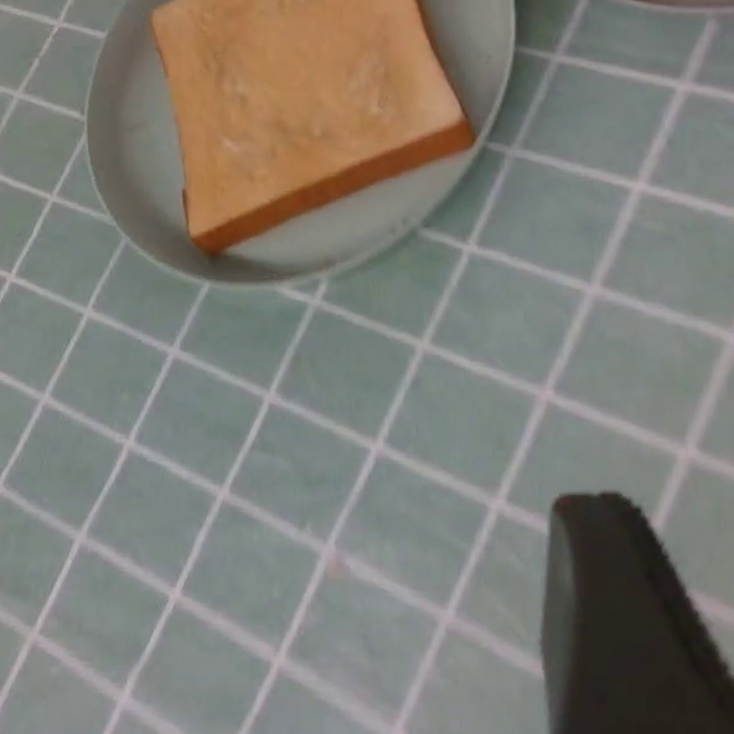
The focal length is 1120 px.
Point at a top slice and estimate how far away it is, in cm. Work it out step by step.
Pixel: (310, 87)
Endpoints: (179, 125), (424, 22)
Size in the image = √((424 - 179)² + (125 - 22)²) = 266 px
True size ≈ 10.8 cm
Distance = focal length · true size / size in the image = 1120 · 10.8 / 266 = 45.5 cm
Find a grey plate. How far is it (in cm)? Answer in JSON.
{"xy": [349, 229], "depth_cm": 43.1}
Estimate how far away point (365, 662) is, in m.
0.375
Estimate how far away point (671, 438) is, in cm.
35.9
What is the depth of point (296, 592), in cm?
39.3
